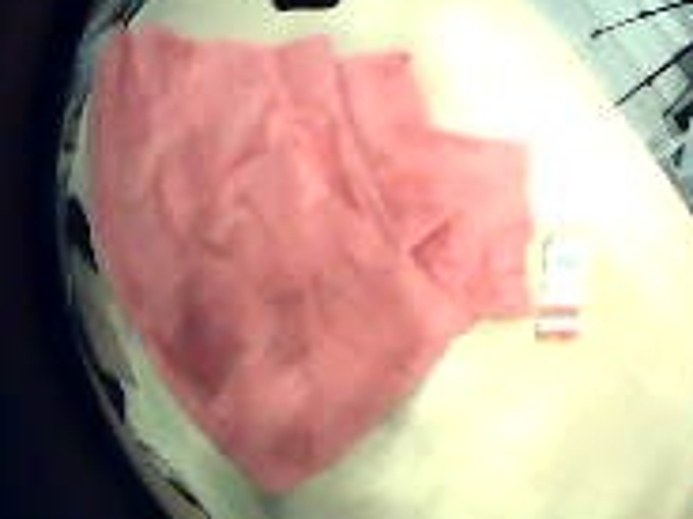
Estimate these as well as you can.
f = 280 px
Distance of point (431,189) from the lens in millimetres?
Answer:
192
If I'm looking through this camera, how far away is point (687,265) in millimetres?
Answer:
156
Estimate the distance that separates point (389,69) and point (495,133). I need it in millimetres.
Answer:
103
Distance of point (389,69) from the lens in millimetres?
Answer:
202
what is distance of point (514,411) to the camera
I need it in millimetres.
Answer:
206
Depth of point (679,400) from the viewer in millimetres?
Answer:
162
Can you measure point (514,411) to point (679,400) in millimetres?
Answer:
218
